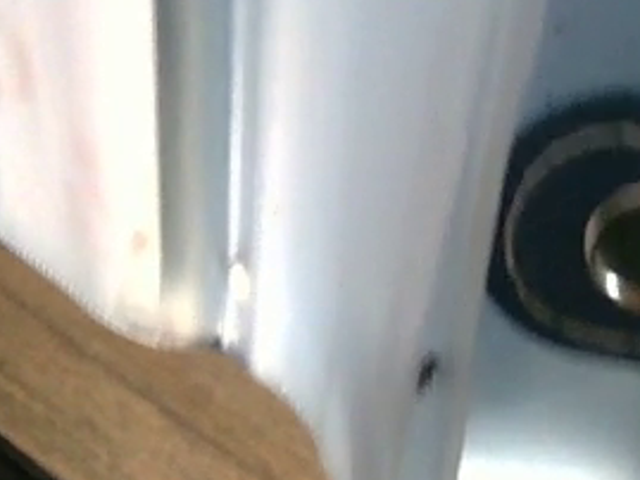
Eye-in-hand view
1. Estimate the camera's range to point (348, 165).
about 108mm
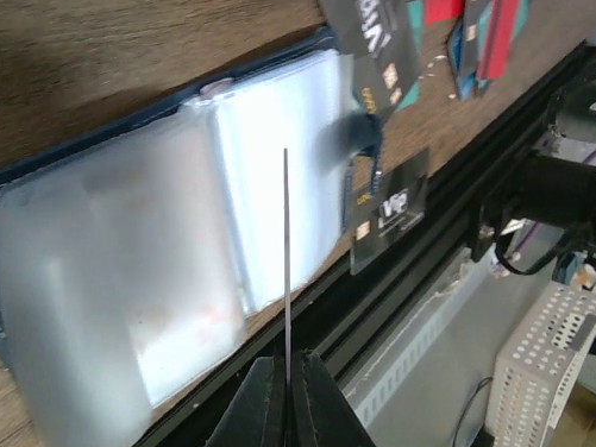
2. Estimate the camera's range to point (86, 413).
about 137mm
